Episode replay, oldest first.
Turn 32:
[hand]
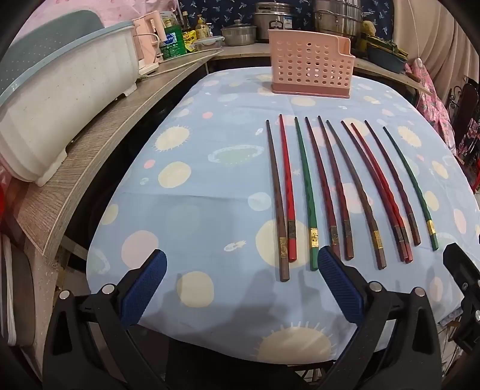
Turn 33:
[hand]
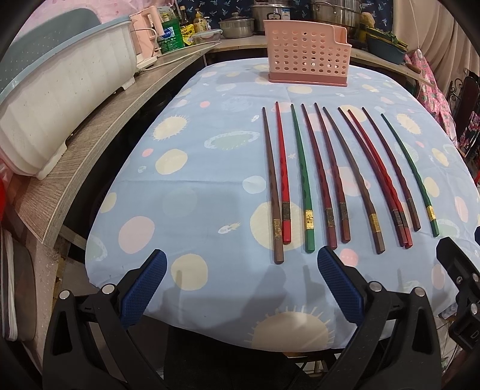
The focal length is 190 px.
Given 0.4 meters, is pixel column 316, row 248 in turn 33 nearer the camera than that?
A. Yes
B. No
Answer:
A.
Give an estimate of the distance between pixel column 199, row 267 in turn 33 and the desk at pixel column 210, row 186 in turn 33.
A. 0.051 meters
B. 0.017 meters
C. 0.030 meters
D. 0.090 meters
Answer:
D.
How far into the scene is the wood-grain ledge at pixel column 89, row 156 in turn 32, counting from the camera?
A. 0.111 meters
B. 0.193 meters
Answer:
B.
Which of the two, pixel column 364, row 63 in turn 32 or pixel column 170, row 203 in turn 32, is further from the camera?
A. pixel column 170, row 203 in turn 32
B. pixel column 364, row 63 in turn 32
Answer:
B.
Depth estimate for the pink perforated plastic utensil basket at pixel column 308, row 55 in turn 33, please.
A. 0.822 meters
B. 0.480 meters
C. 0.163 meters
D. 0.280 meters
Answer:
D.
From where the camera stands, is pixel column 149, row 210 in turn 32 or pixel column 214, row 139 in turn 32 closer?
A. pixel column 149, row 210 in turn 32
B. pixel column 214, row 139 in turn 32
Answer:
A.
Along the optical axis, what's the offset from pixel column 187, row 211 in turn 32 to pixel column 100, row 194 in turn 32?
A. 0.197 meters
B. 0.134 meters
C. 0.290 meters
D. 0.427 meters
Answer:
C.
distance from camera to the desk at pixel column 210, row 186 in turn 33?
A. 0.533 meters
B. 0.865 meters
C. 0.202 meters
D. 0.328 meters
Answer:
C.
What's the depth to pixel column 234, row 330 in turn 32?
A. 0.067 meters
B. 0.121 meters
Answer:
B.
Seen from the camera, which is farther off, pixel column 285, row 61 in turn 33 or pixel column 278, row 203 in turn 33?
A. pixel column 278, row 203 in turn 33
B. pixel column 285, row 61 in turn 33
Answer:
B.
